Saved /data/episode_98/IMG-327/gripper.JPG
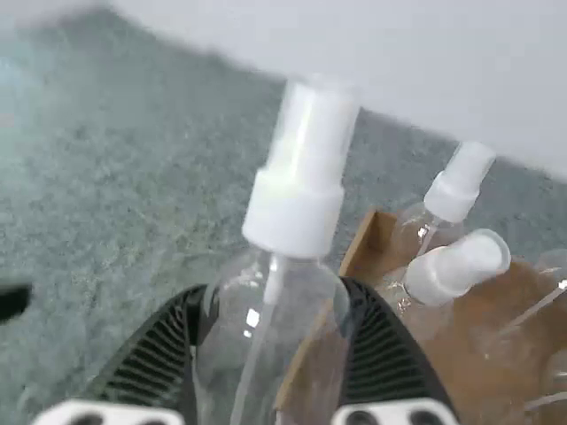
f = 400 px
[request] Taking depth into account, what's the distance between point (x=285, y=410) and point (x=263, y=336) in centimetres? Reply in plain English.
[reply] About 2.6 centimeters apart.
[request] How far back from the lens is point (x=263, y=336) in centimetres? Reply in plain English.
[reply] About 10.3 centimeters from the camera.
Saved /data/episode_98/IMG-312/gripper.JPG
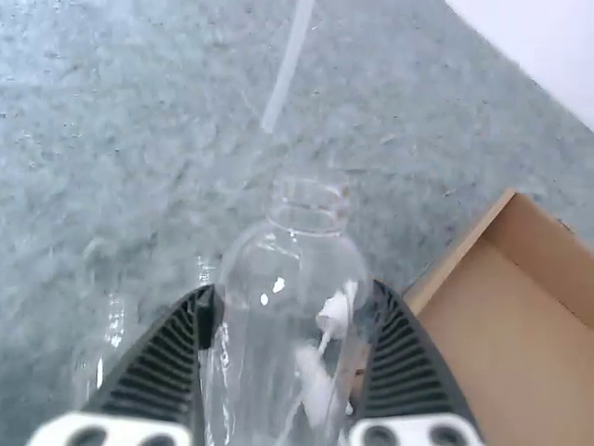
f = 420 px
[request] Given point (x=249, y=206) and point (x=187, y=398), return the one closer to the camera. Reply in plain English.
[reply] That would be point (x=187, y=398).
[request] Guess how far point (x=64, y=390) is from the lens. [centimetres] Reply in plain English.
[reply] Around 20.7 centimeters.
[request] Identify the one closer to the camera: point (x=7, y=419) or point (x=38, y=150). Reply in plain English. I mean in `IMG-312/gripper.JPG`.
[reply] That would be point (x=7, y=419).
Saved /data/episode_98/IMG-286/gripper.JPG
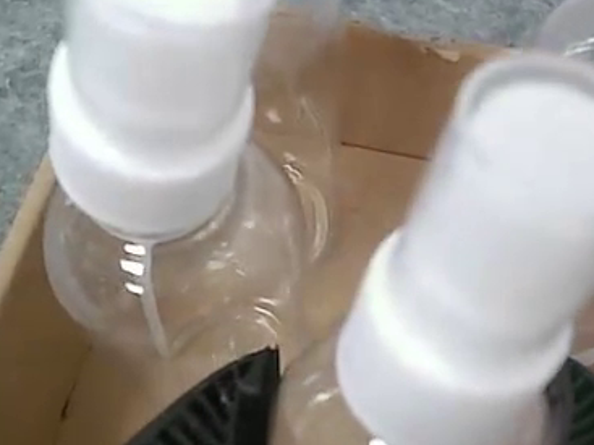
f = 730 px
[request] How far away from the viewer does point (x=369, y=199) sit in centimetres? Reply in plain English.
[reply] Somewhere near 24.6 centimeters.
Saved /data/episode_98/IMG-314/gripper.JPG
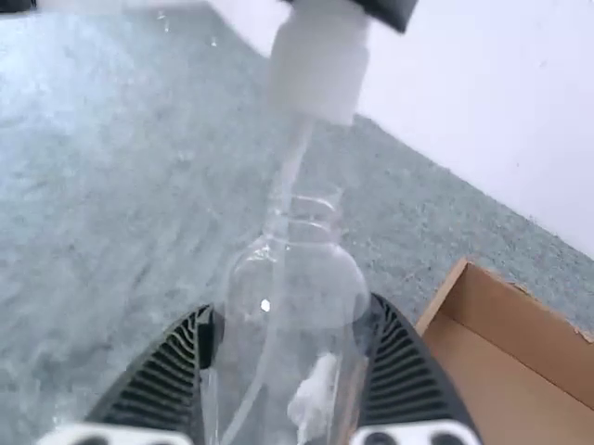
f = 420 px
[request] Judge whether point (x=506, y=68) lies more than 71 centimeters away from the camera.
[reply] no
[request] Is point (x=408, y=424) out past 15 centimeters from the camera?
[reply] no
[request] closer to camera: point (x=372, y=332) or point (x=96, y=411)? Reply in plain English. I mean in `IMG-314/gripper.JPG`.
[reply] Going with point (x=96, y=411).
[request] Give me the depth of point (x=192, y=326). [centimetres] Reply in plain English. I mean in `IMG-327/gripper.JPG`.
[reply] About 11.0 centimeters.
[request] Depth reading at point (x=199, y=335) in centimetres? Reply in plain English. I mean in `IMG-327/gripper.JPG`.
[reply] 11.0 centimeters from the camera.
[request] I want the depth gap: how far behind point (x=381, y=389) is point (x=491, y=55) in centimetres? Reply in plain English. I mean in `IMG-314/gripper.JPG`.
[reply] I'd say 33.4 centimeters.
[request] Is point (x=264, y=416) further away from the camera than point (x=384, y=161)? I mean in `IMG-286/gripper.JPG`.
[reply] no
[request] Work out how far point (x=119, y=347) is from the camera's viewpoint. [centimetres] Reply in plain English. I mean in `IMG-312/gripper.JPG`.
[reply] Approximately 22.0 centimeters.
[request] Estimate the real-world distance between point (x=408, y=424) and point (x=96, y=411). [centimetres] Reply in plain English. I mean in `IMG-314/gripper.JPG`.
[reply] Looks like 5.8 centimeters.
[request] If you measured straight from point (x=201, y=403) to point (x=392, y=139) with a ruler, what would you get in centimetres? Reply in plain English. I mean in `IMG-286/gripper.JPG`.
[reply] Around 15.2 centimeters.
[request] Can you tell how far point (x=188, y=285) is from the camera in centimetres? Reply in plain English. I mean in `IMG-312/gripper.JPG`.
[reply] Close to 23.9 centimeters.
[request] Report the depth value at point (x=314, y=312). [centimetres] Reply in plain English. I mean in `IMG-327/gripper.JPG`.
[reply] That's 10.5 centimeters.
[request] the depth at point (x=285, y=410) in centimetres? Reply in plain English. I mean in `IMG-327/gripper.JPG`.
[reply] Approximately 11.3 centimeters.
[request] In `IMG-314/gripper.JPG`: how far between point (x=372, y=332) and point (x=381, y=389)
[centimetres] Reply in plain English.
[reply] Roughly 2.7 centimeters in a straight line.
